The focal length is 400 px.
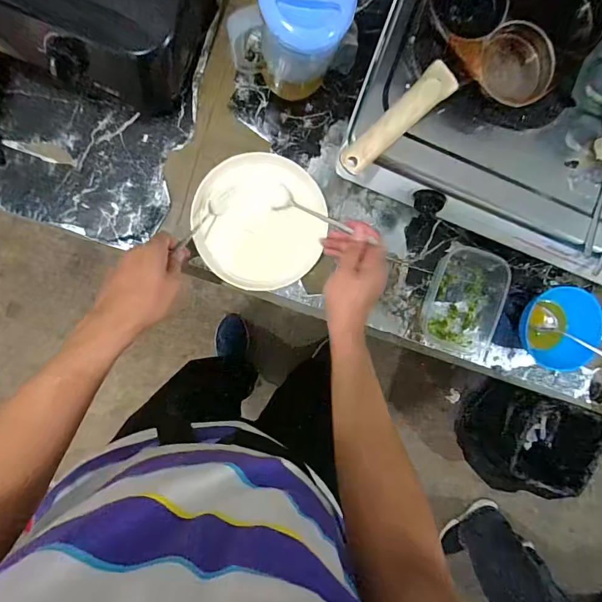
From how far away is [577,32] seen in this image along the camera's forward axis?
1.538 feet

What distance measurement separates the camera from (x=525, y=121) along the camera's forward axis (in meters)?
0.504

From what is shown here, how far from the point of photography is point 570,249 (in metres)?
0.562

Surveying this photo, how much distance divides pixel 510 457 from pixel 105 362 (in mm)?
1256

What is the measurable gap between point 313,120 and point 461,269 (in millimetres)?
331

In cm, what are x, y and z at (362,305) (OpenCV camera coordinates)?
(7.6, 0.5, 49.6)

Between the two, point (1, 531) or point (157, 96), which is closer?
point (1, 531)

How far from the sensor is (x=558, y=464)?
4.146ft

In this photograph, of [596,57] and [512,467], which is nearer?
[596,57]

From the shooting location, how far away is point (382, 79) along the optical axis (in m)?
0.487

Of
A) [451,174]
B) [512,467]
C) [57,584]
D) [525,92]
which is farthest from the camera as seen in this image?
[512,467]

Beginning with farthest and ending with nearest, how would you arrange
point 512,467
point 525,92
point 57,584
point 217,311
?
point 217,311
point 512,467
point 525,92
point 57,584

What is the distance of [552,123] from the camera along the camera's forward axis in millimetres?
507

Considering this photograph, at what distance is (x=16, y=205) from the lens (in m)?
0.562

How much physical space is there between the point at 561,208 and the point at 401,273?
22.9cm

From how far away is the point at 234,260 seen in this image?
1.960 ft

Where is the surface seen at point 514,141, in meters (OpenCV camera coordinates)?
(0.274, -0.205, 0.515)

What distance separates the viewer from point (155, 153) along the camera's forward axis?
57.8 centimetres

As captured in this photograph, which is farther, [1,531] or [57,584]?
[1,531]

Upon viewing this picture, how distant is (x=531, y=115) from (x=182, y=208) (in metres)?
0.482

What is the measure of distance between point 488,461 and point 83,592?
54.28 inches

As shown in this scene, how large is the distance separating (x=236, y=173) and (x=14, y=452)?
420 millimetres

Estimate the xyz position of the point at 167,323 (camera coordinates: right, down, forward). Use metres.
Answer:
(-0.457, 0.077, 1.362)
